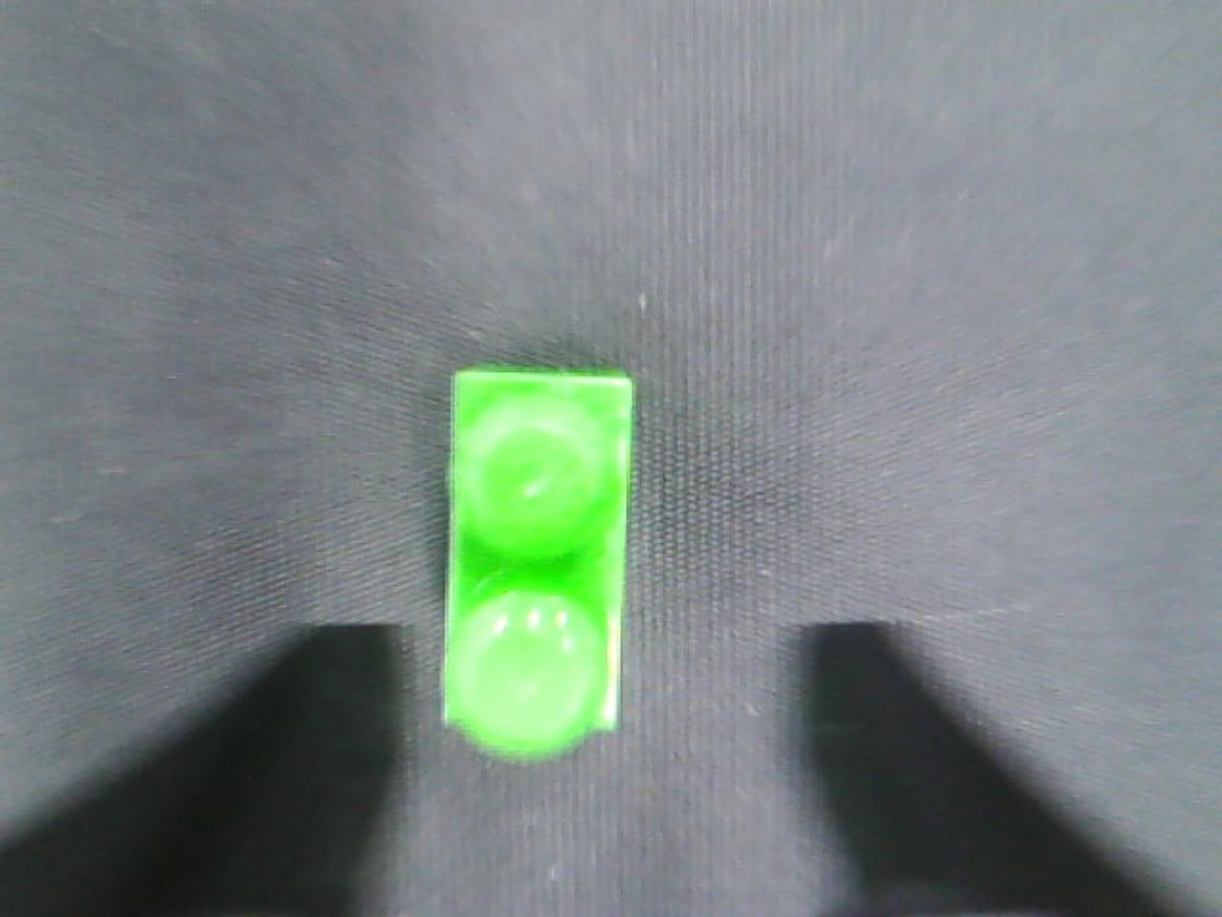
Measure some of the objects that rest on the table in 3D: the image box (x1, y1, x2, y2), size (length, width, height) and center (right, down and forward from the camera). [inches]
green toy brick: [443, 369, 632, 758], [2.4, 1.2, 2.0], [-0.5, 0.5, 6.9] in

